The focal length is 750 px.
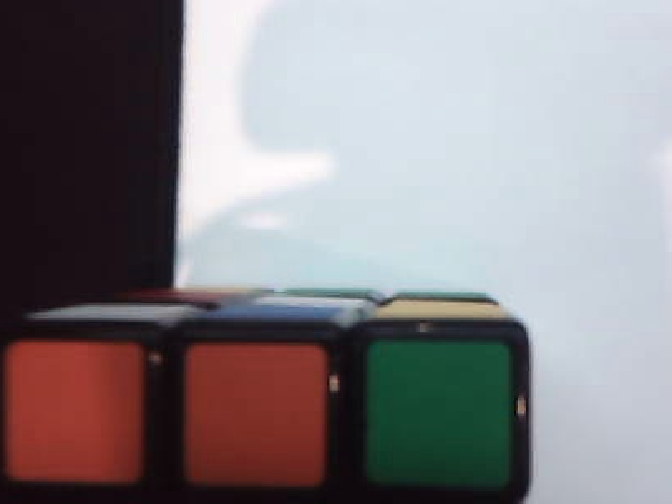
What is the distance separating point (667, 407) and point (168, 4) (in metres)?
0.114

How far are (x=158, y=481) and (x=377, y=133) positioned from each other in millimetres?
76

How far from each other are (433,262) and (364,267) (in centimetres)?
1.3

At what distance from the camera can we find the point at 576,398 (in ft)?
0.432

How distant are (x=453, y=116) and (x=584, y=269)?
0.036m

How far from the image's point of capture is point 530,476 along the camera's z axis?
0.079m

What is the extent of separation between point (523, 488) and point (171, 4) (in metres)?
0.105

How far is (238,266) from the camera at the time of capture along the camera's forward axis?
0.140 meters

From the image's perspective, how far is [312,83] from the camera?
138mm

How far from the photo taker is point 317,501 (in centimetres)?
7.9

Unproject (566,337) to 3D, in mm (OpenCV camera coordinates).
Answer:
(41, 15, 132)

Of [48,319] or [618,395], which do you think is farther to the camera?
[618,395]

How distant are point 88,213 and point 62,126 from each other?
16 mm

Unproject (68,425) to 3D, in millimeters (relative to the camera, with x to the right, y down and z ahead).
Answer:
(-29, 19, 83)

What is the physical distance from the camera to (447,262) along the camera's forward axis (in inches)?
5.30

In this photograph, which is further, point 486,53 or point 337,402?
point 486,53

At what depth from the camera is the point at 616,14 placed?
131 mm

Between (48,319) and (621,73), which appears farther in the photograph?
(621,73)

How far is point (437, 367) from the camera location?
79 millimetres

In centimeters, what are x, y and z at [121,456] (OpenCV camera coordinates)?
(-2.3, 2.2, 8.2)

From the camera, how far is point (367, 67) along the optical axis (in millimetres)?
136
